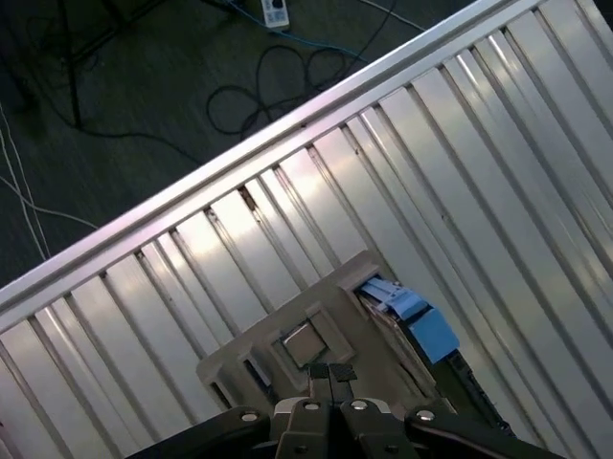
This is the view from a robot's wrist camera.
Prompt: The disk at (421, 330) is how far from the camera? Reply in plain English.
Response: The range from the camera to the disk at (421, 330) is 218 millimetres.

Prompt: The spot at pixel (488, 141) is how far from the camera? Reply in plain English.
Response: The range from the camera to the spot at pixel (488, 141) is 388 millimetres.

Prompt: The spot at pixel (101, 102) is how far from the camera? Reply in plain English.
Response: The range from the camera to the spot at pixel (101, 102) is 1199 millimetres.

